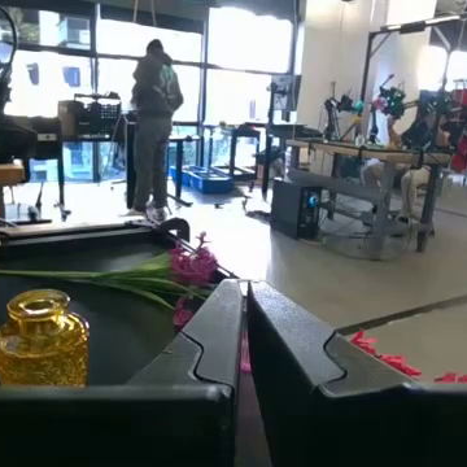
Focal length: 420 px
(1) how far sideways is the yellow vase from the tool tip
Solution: 144 mm to the left
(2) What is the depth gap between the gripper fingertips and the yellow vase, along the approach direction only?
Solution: 179 mm
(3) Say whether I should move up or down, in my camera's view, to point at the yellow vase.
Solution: down
